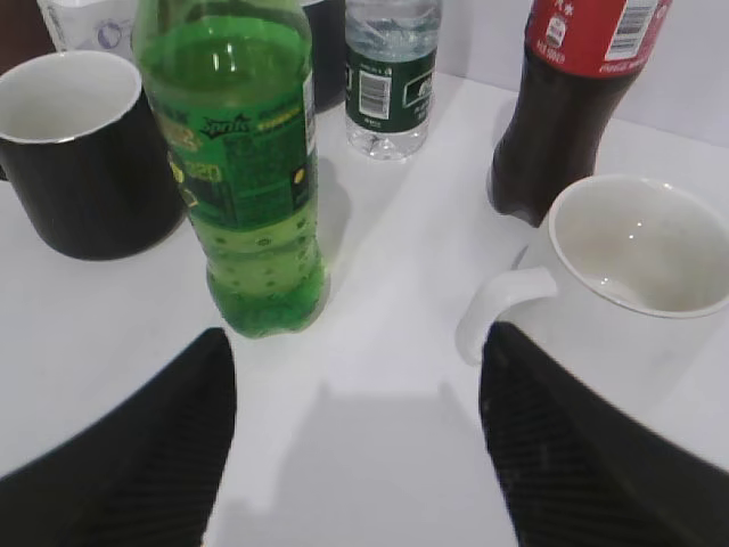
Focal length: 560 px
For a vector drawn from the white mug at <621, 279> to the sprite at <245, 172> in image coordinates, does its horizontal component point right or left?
Left
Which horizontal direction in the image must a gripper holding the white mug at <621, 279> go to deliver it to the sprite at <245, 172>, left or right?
Left
